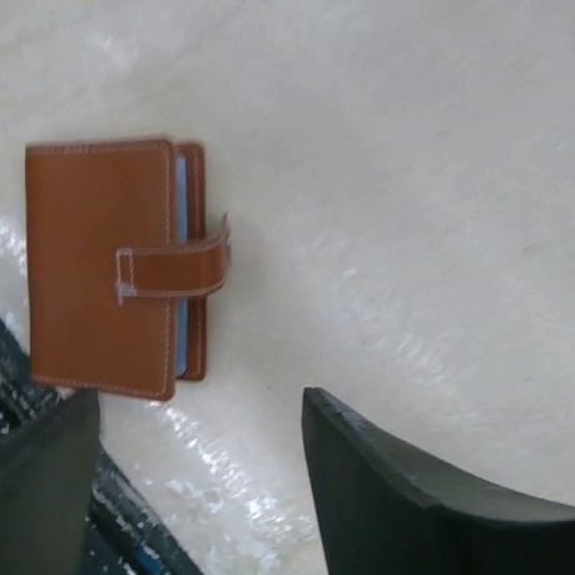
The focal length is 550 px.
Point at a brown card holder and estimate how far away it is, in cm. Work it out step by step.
Location: (115, 269)
Opposite edges: (124, 141), (132, 395)
Apparent size = sqrt((132 - 124)^2 + (395 - 141)^2) = 254 px
True size: about 10.3 cm
Depth = focal length * true size / apparent size = 550 * 10.3 / 254 = 22.3 cm
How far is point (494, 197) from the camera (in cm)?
23.0
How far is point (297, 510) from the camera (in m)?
0.249
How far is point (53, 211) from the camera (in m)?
0.227
